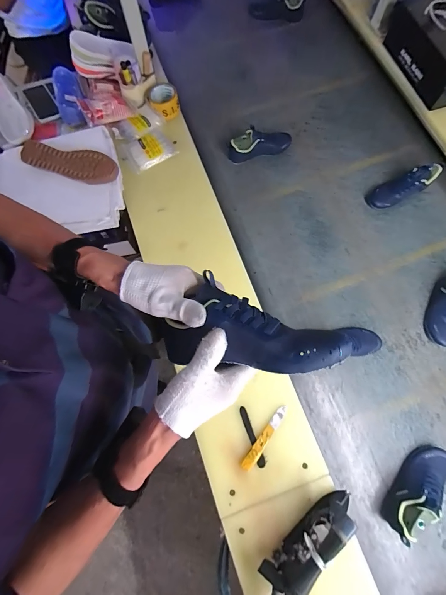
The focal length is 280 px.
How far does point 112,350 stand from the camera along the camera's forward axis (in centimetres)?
38.5

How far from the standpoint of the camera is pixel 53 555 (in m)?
0.284

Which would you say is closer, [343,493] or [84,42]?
[343,493]

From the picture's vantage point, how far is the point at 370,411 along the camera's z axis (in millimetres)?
735

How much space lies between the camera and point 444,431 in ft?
2.377

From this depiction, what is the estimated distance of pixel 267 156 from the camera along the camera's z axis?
93.0 cm

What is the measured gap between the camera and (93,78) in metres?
0.911

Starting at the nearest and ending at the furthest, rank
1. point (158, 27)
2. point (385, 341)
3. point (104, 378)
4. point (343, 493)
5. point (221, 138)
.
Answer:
1. point (104, 378)
2. point (343, 493)
3. point (385, 341)
4. point (221, 138)
5. point (158, 27)

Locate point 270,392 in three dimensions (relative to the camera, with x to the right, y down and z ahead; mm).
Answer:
(119, 238, 696)

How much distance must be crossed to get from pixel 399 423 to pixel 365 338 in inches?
8.92

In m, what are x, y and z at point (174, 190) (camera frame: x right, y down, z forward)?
(-0.160, -0.353, 0.904)

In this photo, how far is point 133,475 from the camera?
0.284 meters

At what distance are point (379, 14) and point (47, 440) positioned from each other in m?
1.575

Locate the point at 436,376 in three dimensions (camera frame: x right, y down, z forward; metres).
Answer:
(0.582, 0.216, 0.766)

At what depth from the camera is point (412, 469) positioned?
2.216 ft

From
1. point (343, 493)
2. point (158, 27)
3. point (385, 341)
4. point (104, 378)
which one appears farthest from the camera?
point (158, 27)

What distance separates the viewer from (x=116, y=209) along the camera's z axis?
809 mm

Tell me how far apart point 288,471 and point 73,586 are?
52.78 inches

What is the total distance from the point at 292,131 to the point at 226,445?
101.7cm

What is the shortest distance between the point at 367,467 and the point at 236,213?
0.777 m

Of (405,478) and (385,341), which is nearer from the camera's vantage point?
(405,478)

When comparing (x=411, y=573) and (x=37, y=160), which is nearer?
(x=411, y=573)

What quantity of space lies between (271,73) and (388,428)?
47.38 inches
